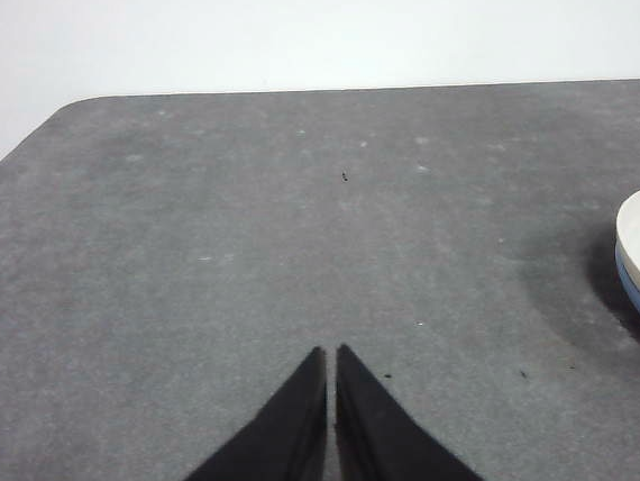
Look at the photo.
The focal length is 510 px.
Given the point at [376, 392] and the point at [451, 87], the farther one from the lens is the point at [451, 87].
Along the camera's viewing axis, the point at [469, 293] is thirteen inches out.
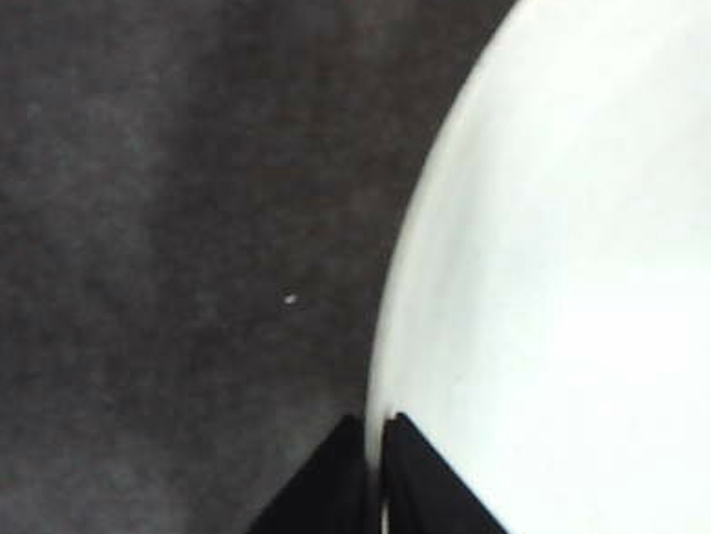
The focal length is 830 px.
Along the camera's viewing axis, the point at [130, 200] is five inches out.
